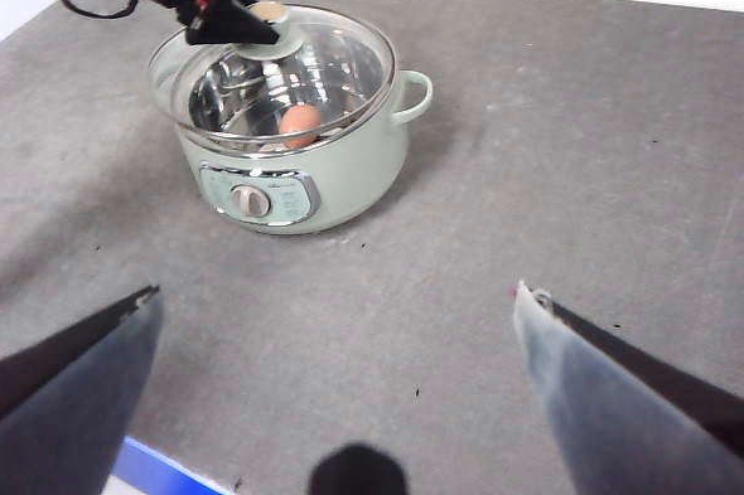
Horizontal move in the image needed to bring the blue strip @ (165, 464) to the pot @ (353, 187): right.
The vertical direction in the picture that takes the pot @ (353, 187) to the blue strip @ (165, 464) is down.
